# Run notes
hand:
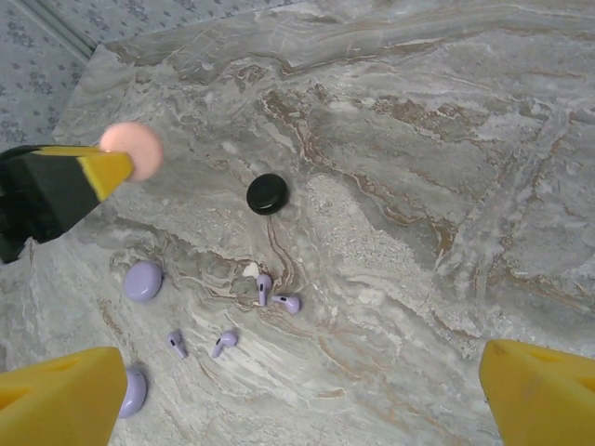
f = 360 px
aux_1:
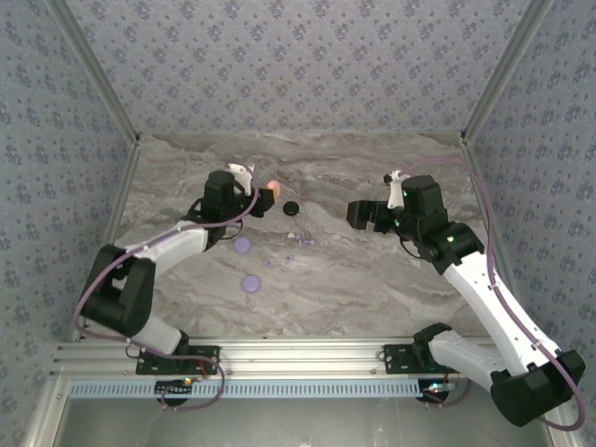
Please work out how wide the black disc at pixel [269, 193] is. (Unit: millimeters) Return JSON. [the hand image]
{"answer_mm": 50}

